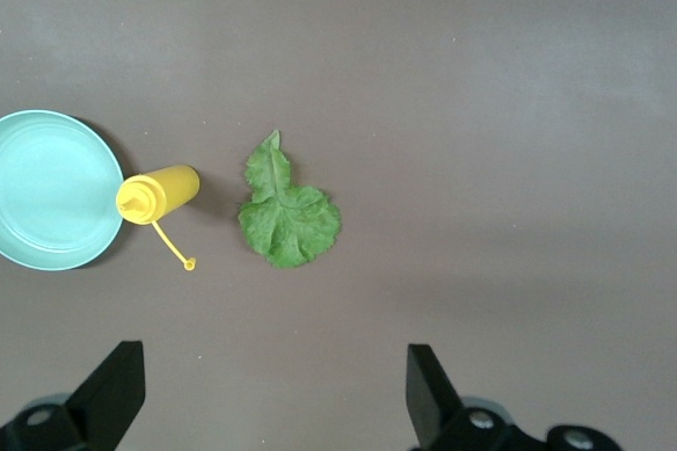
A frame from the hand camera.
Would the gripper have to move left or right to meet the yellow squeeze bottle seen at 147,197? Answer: left
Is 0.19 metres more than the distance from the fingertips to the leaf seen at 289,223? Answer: no
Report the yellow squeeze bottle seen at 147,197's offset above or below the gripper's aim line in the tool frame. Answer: up 0.024 metres
